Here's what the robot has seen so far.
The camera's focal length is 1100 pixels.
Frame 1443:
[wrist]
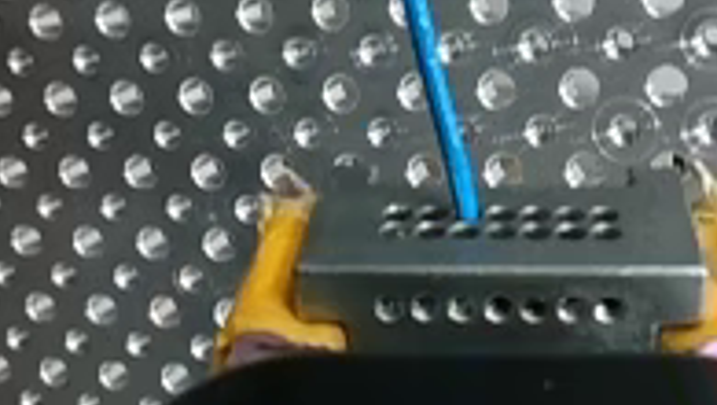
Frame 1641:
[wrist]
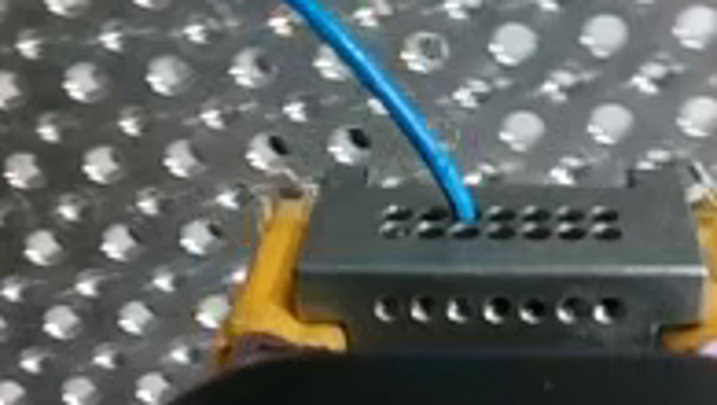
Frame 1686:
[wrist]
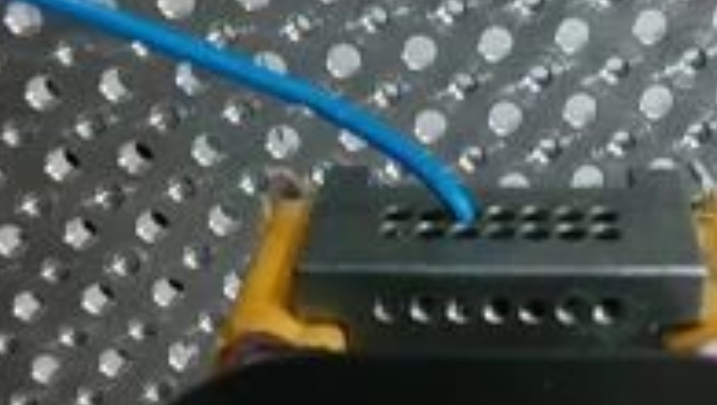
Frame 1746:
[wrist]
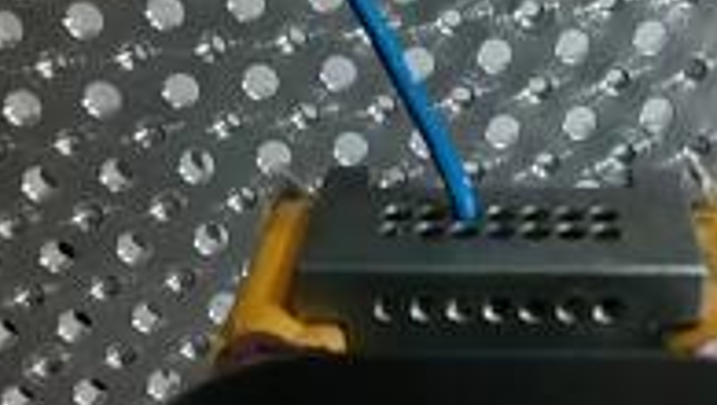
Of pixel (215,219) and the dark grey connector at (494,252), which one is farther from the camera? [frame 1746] Pixel (215,219) is the farther one.
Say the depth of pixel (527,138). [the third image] Around 29.1 cm.
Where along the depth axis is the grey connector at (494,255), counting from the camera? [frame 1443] I'd estimate 11.5 cm.
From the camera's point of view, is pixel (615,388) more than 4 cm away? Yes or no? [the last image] Yes.
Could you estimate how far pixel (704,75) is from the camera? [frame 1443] 23.7 cm, roughly.
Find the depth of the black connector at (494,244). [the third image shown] 12.1 cm.
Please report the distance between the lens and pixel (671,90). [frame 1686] 28.1 cm or so.
